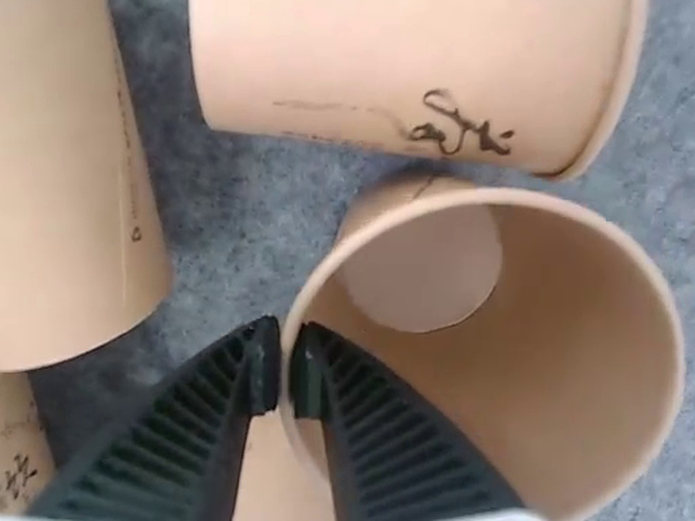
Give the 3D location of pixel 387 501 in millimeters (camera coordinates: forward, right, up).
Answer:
(84, 6, -33)

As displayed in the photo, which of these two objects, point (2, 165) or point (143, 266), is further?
point (143, 266)

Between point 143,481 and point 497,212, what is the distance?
0.429 ft

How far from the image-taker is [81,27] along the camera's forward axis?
0.118 meters

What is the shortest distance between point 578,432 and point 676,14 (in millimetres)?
136

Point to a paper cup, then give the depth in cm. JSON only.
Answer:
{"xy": [541, 325], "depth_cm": 16.8}

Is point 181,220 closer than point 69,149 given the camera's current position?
No

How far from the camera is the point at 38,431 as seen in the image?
6.22 inches

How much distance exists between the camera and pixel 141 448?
0.298ft

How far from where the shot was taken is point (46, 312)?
12.8 cm

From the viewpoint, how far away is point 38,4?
109mm

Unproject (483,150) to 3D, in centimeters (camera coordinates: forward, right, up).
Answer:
(13.8, 3.1, 2.5)

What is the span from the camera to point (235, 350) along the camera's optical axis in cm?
12.1

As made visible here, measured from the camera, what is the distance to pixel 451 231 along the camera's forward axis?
0.617ft

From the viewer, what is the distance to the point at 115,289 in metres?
0.136

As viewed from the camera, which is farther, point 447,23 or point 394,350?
point 394,350

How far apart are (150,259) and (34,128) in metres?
0.041

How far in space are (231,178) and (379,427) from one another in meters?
0.104
